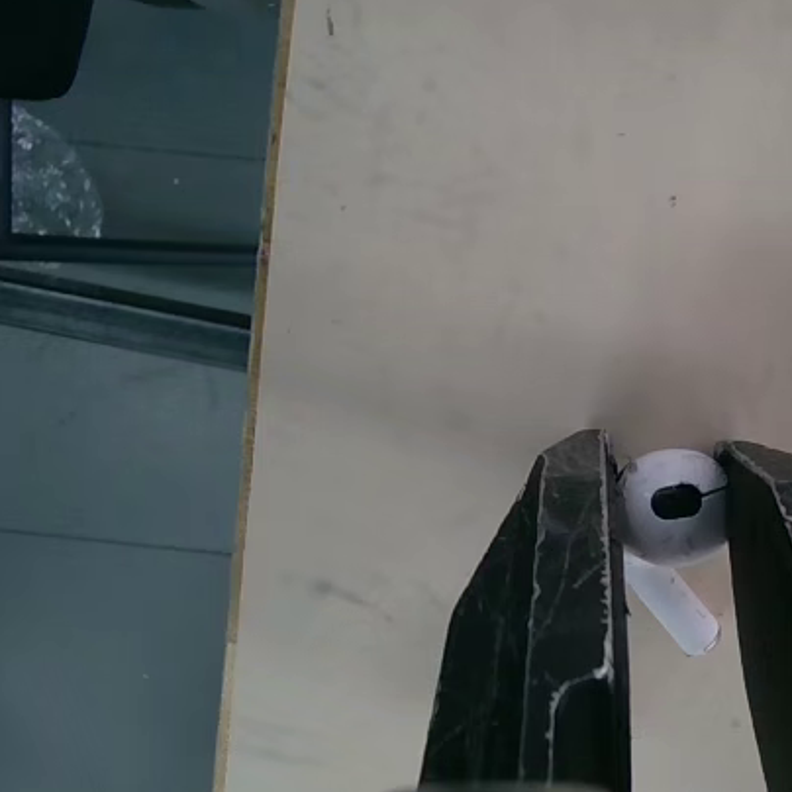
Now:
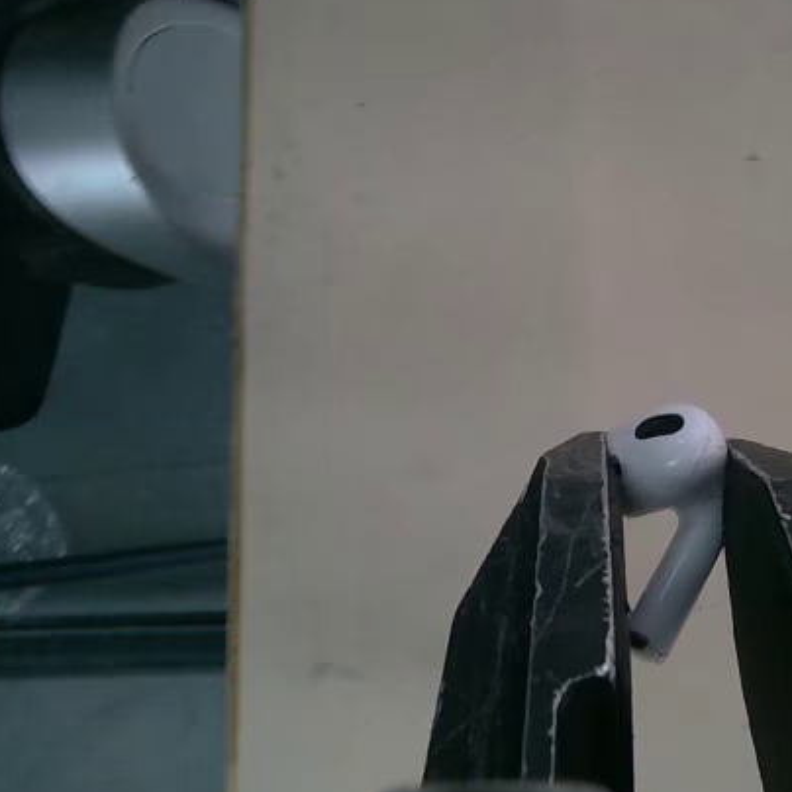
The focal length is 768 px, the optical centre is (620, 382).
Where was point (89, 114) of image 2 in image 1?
out of view
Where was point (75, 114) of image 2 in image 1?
out of view
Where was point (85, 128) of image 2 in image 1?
out of view
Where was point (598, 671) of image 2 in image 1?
on the gripper
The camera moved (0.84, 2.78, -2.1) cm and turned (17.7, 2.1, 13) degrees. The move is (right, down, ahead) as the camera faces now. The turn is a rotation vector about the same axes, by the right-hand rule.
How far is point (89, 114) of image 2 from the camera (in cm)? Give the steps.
Match in image 1: out of view, so can't triangulate
Depth by eye ≈ 22.3 cm
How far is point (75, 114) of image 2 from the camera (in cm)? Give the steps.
Match in image 1: out of view, so can't triangulate
Depth by eye ≈ 22.3 cm
